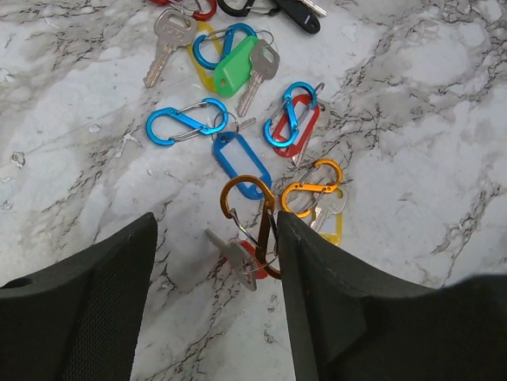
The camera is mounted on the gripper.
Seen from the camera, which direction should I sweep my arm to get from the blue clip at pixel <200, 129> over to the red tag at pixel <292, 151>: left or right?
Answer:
Right.
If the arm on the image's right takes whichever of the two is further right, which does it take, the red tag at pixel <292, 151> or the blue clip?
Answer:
The red tag.
